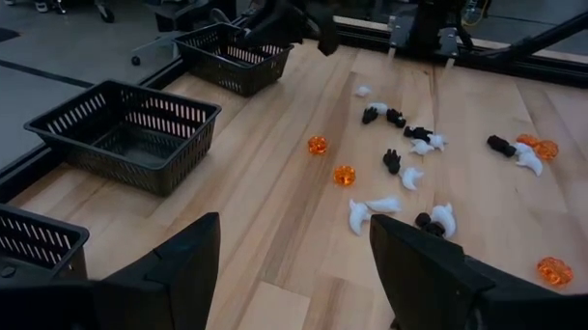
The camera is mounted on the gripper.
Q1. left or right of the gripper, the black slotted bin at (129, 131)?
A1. left

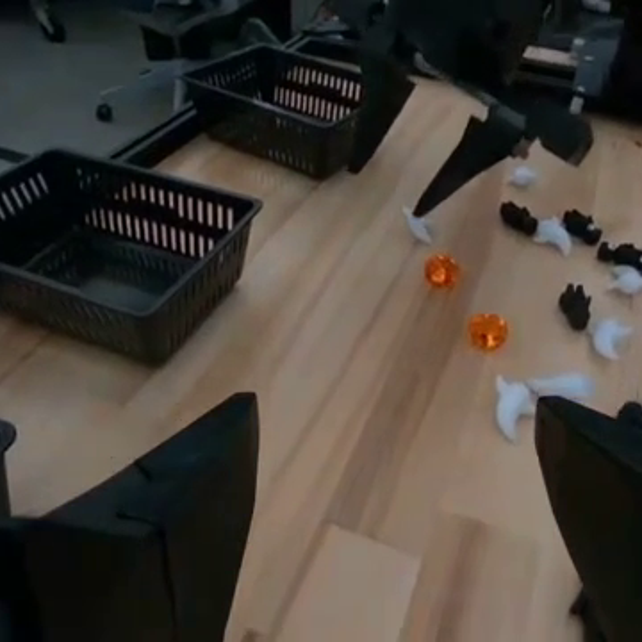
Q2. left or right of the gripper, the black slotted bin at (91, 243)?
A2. left

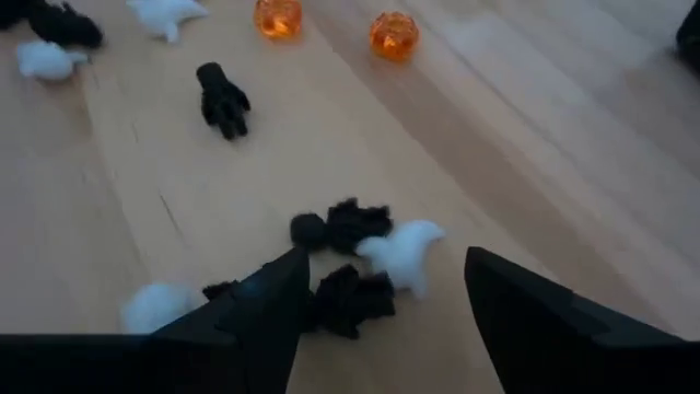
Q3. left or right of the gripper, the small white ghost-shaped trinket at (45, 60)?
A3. left

